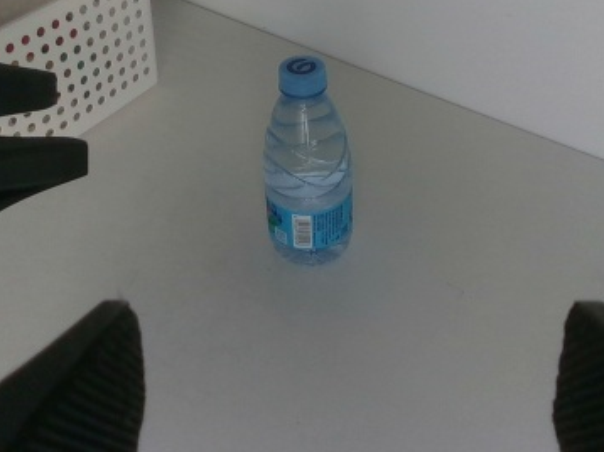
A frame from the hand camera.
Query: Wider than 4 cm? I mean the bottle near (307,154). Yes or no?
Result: Yes
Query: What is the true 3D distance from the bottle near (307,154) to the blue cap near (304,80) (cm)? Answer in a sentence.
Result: Taking depth into account, the bottle near (307,154) and the blue cap near (304,80) are 5.1 cm apart.
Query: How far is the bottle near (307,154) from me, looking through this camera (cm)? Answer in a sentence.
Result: From where the picture was taken, the bottle near (307,154) is about 50.2 cm away.
